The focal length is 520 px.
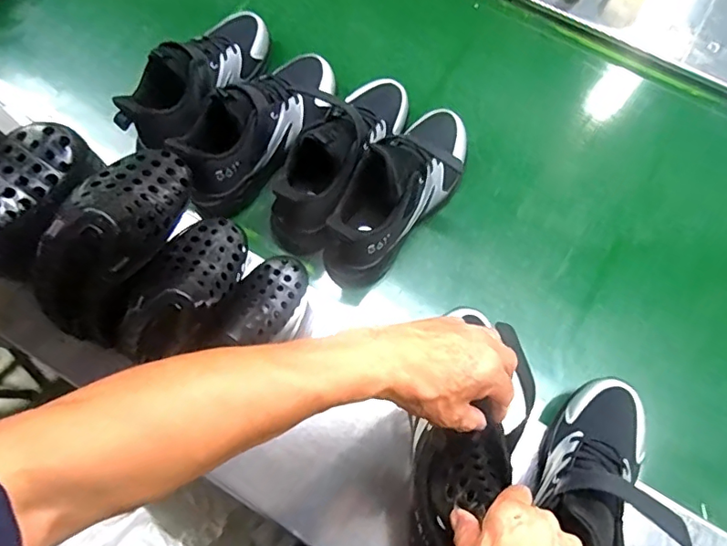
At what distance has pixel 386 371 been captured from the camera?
1.178ft

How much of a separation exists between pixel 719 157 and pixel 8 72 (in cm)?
102.1

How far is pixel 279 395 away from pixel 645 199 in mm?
588

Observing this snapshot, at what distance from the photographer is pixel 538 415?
2.062 feet

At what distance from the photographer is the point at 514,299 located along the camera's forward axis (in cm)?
65.0

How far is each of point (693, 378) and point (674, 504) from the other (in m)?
0.145

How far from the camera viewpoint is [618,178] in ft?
2.279

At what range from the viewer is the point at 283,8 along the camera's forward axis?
0.834 metres

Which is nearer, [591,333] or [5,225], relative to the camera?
[5,225]

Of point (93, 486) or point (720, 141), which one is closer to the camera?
point (93, 486)

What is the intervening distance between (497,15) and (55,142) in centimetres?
63.2

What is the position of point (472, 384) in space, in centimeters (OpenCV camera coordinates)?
(8.0, 8.1, 37.6)

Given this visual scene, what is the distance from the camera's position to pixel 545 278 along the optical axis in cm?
65.6

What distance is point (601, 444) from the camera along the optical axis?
49.8 centimetres

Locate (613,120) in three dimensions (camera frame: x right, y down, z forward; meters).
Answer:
(0.352, -0.213, 0.714)

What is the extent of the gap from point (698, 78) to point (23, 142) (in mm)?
863

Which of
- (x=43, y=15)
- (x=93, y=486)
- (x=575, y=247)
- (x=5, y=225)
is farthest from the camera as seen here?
(x=43, y=15)

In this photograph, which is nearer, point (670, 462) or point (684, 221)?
point (670, 462)

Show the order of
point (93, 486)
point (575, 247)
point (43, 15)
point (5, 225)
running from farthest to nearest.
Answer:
point (43, 15)
point (575, 247)
point (5, 225)
point (93, 486)

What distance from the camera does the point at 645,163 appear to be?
27.58 inches

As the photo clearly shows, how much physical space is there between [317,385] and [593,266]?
46.1 cm

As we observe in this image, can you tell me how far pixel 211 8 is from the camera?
0.827 meters

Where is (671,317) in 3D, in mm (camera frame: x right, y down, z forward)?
(383, 55, 626)
